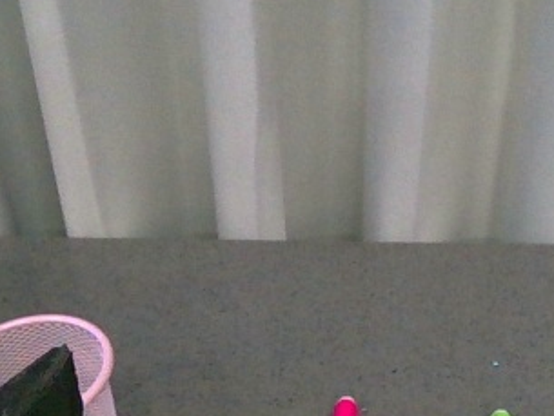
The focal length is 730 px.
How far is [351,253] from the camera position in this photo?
0.64 meters

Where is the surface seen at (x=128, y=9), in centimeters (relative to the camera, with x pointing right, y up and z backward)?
(-12.3, 16.4, -60.4)

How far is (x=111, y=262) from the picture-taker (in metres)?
0.64

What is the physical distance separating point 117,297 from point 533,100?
38.7 cm

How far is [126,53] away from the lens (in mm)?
618

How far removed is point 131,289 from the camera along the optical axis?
60.3cm

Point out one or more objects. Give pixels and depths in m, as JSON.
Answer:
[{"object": "pink cup", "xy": [97, 402], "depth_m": 0.348}]

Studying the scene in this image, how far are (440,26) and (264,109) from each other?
0.16 meters

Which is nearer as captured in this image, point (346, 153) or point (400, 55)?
point (400, 55)

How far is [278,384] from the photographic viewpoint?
1.639 feet

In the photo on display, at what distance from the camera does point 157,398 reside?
0.49m

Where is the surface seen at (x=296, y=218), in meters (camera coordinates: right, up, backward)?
(0.019, -0.010, -0.681)

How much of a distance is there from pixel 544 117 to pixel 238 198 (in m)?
0.28

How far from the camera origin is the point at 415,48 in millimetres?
570

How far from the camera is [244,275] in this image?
24.19 inches

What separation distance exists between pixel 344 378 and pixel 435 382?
63 mm

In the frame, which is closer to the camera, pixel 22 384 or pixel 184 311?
pixel 22 384

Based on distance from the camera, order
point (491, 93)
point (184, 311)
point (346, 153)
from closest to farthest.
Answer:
point (184, 311), point (491, 93), point (346, 153)
